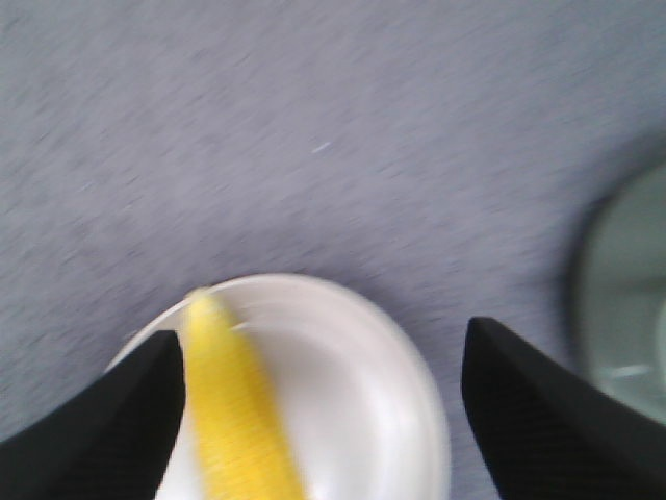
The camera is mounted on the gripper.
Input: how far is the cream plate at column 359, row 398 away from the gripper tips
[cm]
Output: About 20.0 cm.
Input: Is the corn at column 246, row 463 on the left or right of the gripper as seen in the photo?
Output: Left.
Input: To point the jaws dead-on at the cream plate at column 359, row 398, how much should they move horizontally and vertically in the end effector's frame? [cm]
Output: 2.4 cm right / 13.4 cm down.
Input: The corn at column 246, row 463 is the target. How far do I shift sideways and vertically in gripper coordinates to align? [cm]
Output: 3.8 cm left / 14.1 cm down.
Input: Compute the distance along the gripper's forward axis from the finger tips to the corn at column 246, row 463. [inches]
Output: About 4.2 in.
